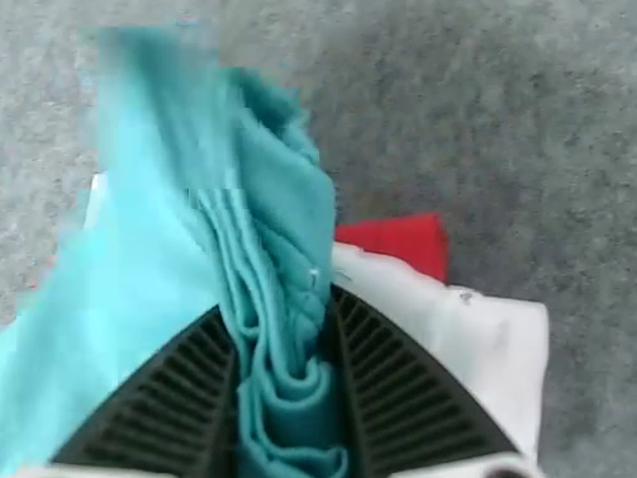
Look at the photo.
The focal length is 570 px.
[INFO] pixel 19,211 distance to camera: 265 mm.
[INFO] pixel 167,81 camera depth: 130 mm.
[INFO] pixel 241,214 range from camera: 119 mm.
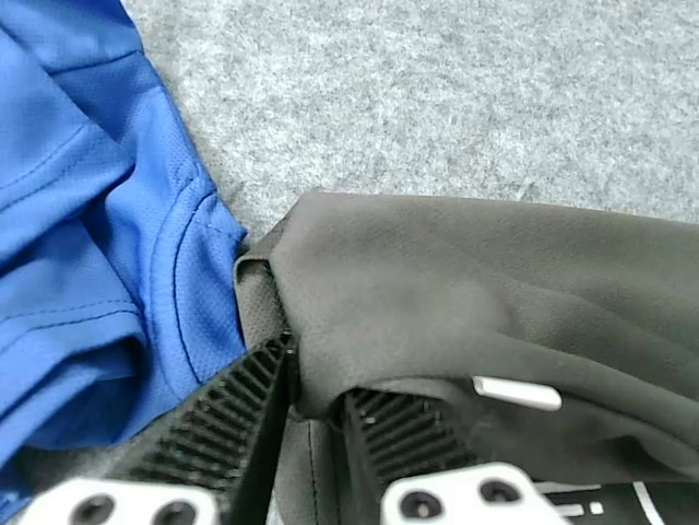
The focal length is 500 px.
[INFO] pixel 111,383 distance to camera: 135 mm.
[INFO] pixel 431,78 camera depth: 190 mm.
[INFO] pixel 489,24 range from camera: 198 mm.
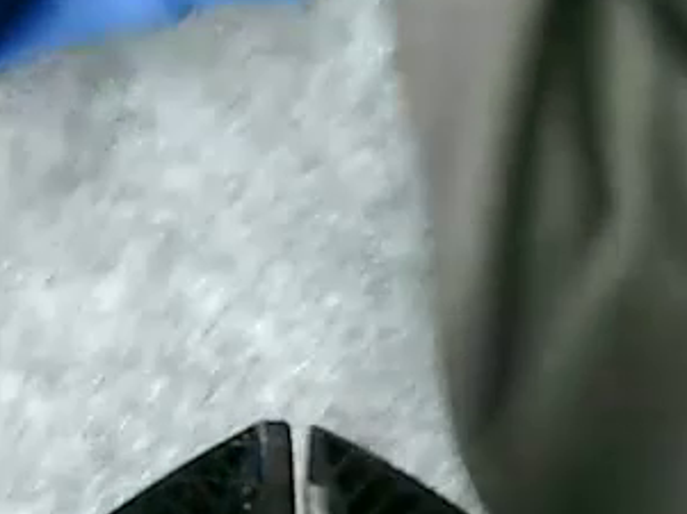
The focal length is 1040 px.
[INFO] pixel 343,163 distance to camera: 145 mm.
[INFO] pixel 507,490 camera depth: 152 mm.
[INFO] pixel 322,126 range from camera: 143 mm.
